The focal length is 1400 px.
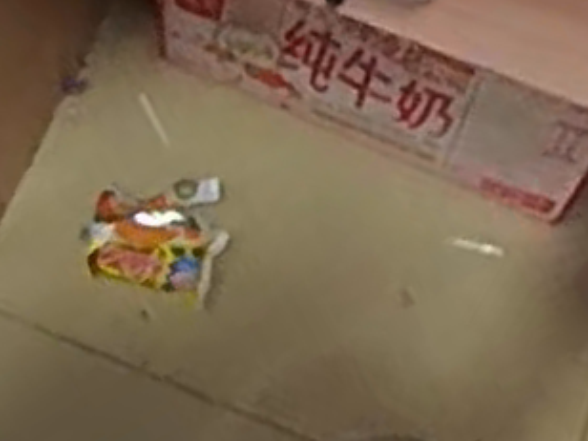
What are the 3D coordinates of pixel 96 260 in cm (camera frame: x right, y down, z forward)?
(-15.0, 3.1, 105.6)

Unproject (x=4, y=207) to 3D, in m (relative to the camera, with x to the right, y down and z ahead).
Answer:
(-0.223, -0.010, 1.065)

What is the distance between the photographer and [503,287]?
3.510 feet

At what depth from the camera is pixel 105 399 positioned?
1.03 meters

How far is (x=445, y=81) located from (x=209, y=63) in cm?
20.3

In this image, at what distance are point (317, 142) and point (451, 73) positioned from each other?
0.16 meters

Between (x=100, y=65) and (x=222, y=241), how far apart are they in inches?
7.23

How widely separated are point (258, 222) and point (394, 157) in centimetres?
11.9

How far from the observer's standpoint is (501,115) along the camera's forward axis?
0.98 m

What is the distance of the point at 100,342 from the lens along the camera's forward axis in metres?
1.04

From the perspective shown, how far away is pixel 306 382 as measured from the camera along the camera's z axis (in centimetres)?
104.4

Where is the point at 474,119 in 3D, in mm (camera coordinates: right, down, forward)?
(125, -71, 990)

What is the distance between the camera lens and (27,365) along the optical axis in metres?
1.04

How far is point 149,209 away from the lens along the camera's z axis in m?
1.06

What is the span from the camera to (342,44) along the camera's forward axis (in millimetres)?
999

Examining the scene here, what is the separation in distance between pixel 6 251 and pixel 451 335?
1.125ft

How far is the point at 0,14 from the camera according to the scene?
1.00m

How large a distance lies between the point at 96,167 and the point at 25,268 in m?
0.10
